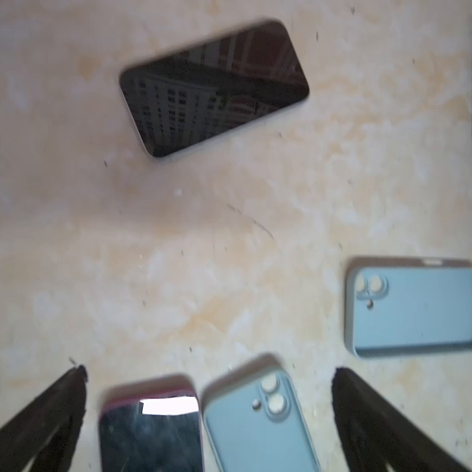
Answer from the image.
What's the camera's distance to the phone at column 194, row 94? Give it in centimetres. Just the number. 20.7
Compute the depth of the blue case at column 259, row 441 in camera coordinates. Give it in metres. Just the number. 0.214
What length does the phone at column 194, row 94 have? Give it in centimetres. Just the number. 14.5
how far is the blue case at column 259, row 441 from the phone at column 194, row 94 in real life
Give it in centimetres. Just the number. 26.3
